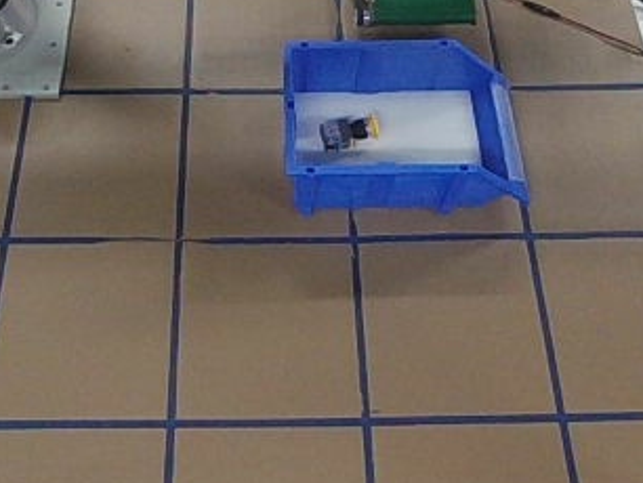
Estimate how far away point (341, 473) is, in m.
0.915
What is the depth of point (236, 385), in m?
0.967
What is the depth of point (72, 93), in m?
1.183
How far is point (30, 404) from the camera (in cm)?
95.9
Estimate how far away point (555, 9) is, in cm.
125.1
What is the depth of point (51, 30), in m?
1.225
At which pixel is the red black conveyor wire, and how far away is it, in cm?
(543, 9), 124.1 cm
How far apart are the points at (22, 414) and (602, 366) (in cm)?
72.4
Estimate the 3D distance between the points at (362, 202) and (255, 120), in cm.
20.4
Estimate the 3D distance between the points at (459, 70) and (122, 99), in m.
0.498
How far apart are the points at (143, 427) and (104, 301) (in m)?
0.170
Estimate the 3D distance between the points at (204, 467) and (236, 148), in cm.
43.1
